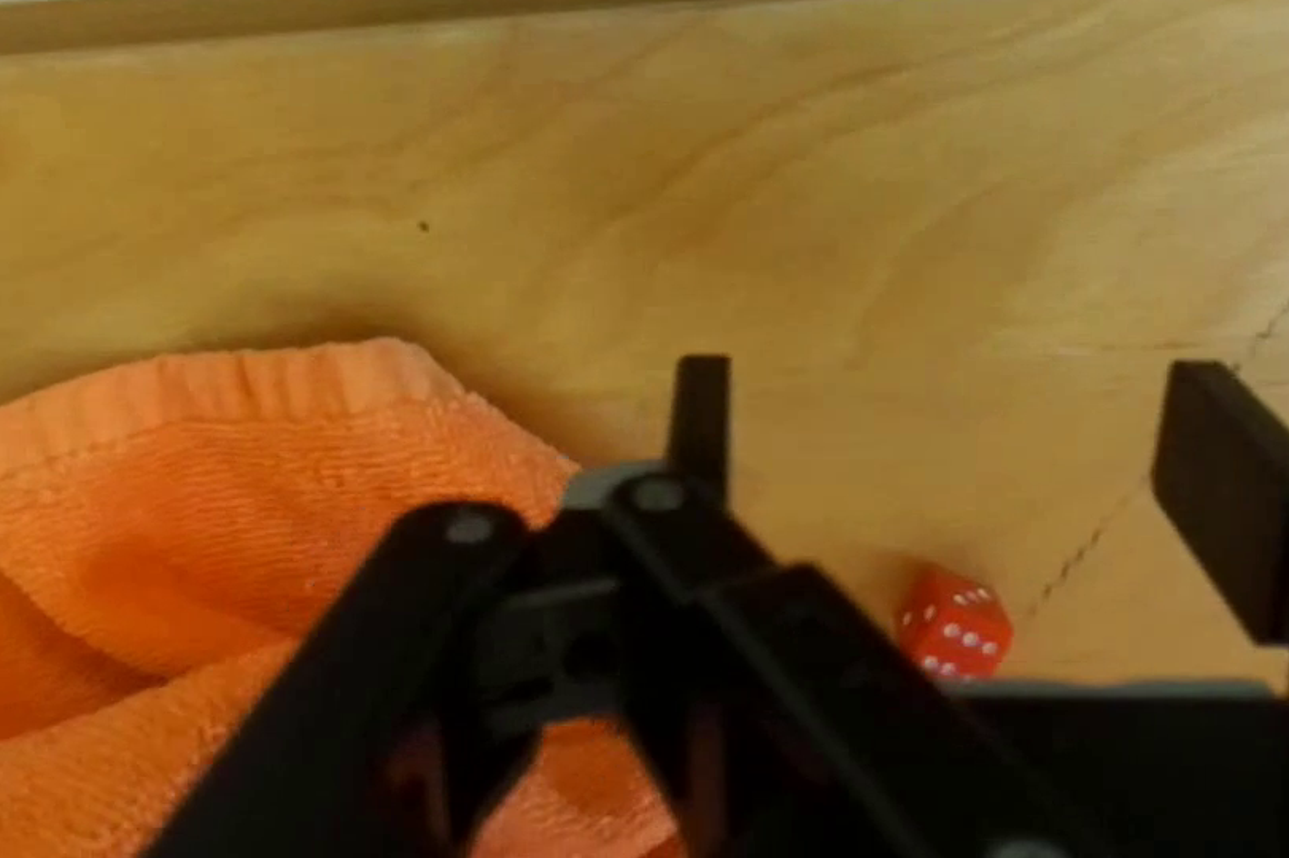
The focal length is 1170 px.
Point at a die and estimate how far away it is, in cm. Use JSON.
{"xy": [951, 617], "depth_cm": 20.6}
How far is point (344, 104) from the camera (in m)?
0.19
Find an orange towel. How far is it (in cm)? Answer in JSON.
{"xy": [3, 637], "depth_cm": 21.3}
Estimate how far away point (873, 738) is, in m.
0.08
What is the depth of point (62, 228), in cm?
19.8
